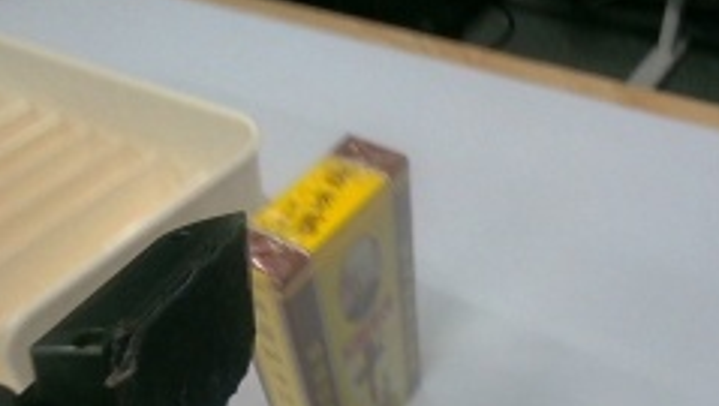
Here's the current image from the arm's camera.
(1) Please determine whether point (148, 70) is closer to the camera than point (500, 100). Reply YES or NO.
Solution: NO
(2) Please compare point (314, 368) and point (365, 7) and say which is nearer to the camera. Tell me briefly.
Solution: It looks like point (314, 368) is nearer.
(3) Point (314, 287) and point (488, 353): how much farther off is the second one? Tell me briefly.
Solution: It's 10.1 centimeters farther away.
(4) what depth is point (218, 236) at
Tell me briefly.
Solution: Its depth is about 9.0 centimeters.
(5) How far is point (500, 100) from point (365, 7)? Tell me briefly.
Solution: Estimated: 118.8 centimeters.
